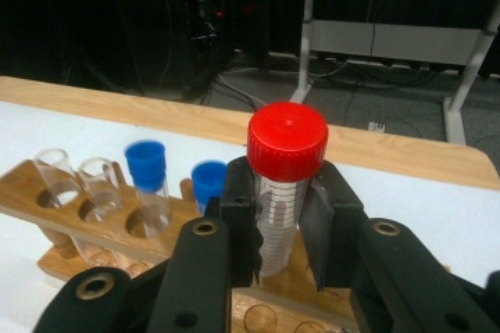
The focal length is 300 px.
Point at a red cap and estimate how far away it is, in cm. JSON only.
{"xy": [288, 129], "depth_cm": 6.7}
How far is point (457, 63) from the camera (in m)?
1.377
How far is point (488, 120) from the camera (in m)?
1.445
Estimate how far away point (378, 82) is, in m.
1.774
